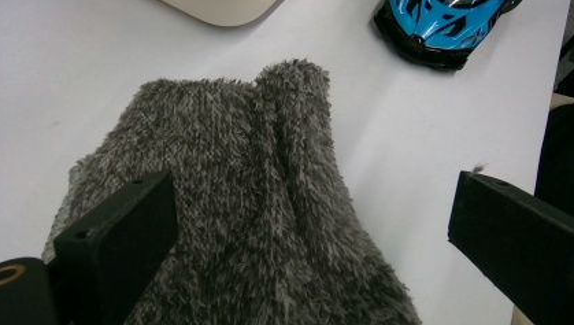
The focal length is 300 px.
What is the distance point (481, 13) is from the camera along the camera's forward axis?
0.611 ft

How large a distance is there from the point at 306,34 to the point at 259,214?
0.454ft

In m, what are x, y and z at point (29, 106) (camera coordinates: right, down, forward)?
(-0.148, -0.032, 0.169)

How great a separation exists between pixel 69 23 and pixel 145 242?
19.4 cm

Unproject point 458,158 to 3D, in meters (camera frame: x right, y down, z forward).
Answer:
(0.101, -0.002, 0.174)

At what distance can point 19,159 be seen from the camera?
15.7cm

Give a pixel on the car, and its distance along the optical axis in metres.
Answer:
[441, 25], 0.187 metres

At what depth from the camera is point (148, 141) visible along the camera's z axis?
13.1 centimetres

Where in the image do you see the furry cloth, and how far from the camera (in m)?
(263, 203), 0.119 m

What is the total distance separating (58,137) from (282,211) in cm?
13.8

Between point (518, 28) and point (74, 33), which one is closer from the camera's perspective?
point (74, 33)

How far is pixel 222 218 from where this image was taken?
12.6 cm

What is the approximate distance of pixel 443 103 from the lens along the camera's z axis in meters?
0.188

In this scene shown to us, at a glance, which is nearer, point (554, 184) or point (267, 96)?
point (267, 96)

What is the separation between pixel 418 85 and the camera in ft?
0.630

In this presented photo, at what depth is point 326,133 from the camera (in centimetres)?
13.8

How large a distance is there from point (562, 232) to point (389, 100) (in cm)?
13.5

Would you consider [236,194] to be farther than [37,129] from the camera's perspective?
No

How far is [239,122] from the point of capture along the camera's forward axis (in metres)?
0.141
